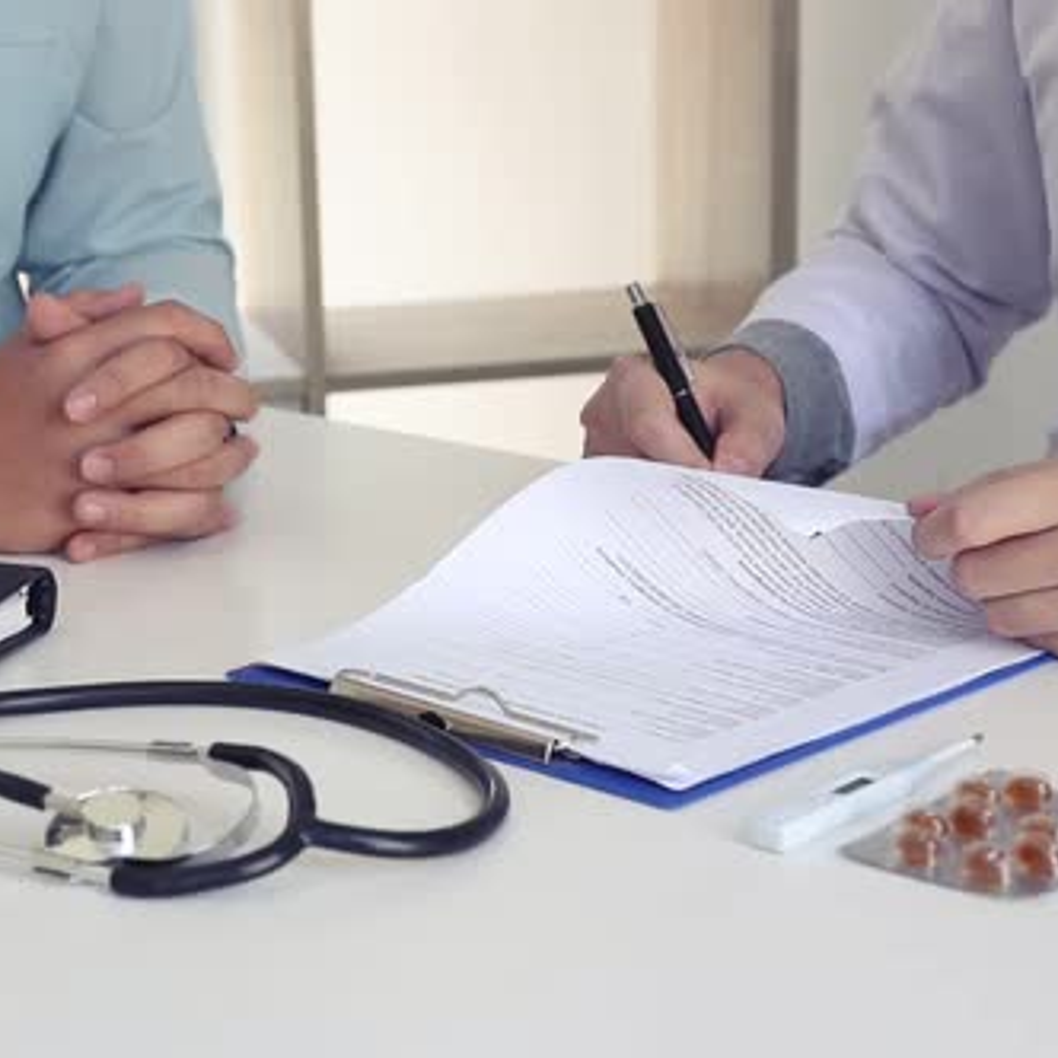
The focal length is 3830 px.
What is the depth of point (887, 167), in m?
2.389
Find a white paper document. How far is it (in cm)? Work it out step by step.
Position in the image: (680, 619)
Opposite edges: (272, 658), (1030, 651)
Span in the image = √((1030 - 272)² + (658 - 651)²) = 758 px
Actual span ≈ 35.4 cm
Depth = focal length × actual span / span in the image = 3830 × 35.4 / 758 = 178.9 cm
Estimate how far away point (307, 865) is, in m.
1.512
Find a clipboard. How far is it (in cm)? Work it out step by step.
Position in the image: (619, 775)
Opposite edges: (231, 673), (1046, 661)
Span in the image = √((1046 - 231)² + (673 - 661)²) = 815 px
Actual span ≈ 33.9 cm
Depth = focal length × actual span / span in the image = 3830 × 33.9 / 815 = 159.3 cm
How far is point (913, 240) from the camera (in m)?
2.375
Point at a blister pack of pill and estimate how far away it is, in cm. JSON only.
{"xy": [1011, 836], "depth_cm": 150.0}
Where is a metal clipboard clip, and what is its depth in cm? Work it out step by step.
Position in the image: (470, 721)
Opposite edges: (329, 683), (591, 740)
Span in the image = √((591 - 329)² + (740 - 683)²) = 268 px
Actual span ≈ 11.5 cm
Depth = focal length × actual span / span in the image = 3830 × 11.5 / 268 = 164.3 cm
